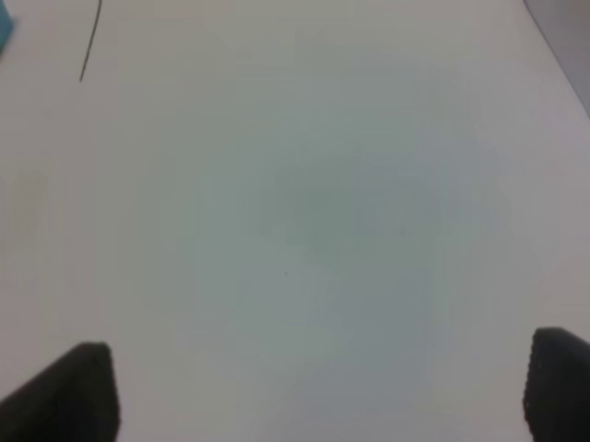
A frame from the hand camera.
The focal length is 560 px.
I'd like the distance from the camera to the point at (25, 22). 0.636 meters
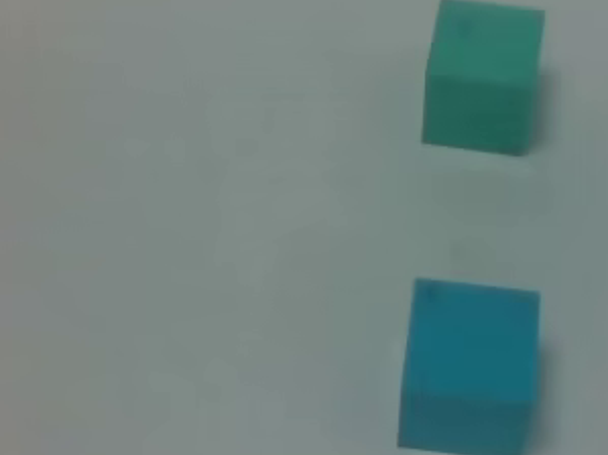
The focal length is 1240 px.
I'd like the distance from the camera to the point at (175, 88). 0.513 meters
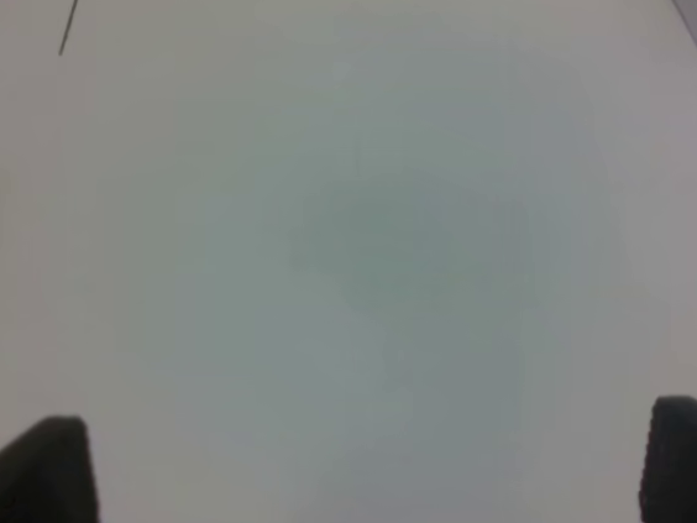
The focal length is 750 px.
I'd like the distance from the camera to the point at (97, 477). 0.371 meters
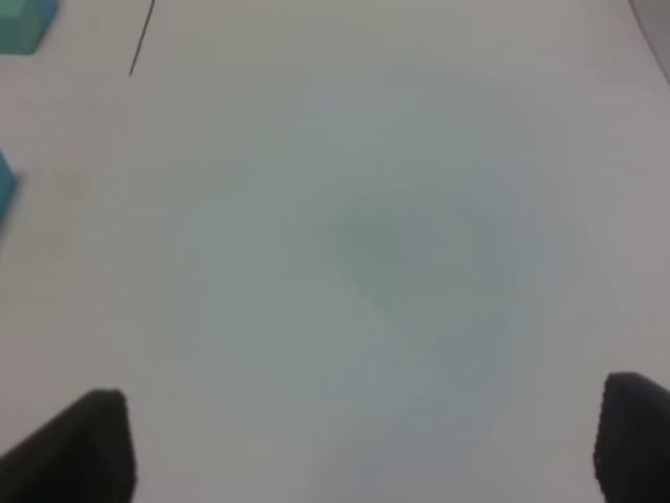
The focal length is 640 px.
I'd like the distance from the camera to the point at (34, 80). 0.567 meters
